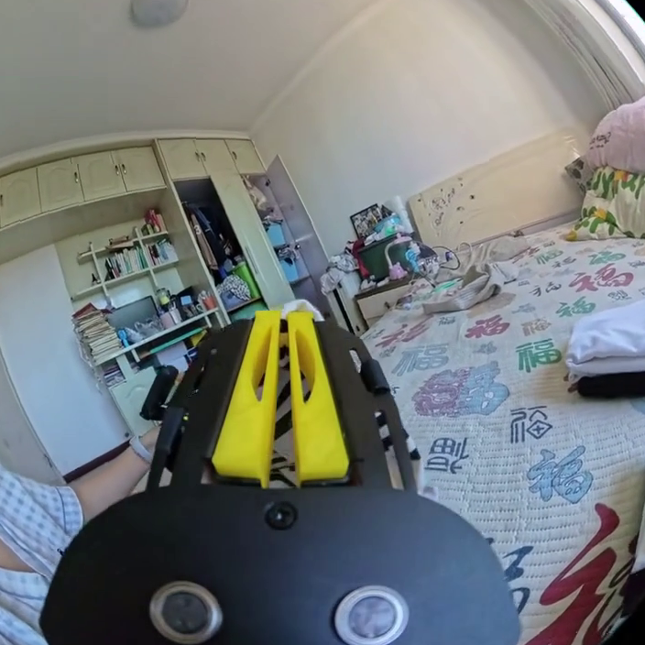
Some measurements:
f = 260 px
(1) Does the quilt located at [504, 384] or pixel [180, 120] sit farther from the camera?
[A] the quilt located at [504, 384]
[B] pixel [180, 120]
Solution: B
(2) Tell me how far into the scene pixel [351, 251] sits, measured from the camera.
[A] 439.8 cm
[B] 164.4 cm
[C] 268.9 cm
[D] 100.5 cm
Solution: C
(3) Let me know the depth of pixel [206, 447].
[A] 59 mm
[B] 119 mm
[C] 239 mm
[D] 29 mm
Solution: A
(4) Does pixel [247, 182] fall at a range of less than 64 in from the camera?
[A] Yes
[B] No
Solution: B
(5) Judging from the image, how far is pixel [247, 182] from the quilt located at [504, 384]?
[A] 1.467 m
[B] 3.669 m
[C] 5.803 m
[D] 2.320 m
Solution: B
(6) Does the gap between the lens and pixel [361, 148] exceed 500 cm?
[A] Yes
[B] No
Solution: B
